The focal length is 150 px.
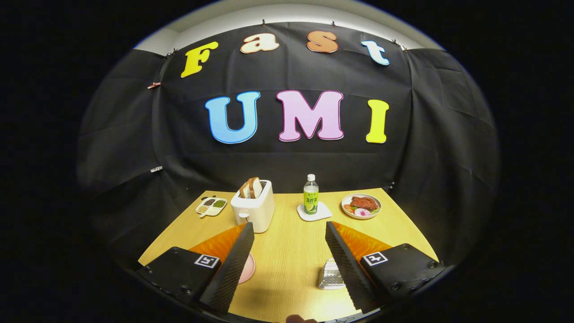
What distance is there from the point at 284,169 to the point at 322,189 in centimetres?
27.8

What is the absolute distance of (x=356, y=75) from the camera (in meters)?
0.643

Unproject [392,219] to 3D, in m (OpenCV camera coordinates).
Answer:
(0.444, 0.263, 0.499)

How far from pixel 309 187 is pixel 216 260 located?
1.744 feet

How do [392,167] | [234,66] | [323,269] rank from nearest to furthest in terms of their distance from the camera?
[323,269], [234,66], [392,167]

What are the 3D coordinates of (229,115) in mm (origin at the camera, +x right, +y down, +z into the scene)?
(-352, -344, 739)

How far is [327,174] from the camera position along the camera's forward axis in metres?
0.860

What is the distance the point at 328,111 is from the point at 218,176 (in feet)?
2.674

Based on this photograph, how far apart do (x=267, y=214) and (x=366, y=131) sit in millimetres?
744

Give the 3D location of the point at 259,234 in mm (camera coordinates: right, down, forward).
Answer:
(-127, 307, 524)

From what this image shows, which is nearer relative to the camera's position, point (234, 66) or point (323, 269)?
point (323, 269)

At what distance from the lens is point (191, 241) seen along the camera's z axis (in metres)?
0.431

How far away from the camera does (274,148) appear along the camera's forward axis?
810 millimetres

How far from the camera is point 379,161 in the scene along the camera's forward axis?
2.718 feet

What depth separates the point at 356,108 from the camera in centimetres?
71.8

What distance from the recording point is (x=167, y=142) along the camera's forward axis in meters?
0.768

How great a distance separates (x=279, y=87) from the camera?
684 millimetres

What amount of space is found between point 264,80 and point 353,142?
650 millimetres

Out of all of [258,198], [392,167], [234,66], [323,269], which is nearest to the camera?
[323,269]

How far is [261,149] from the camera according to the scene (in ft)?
2.675

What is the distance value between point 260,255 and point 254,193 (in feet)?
0.899

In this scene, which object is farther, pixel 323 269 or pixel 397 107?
pixel 397 107

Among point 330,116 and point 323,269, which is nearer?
point 323,269
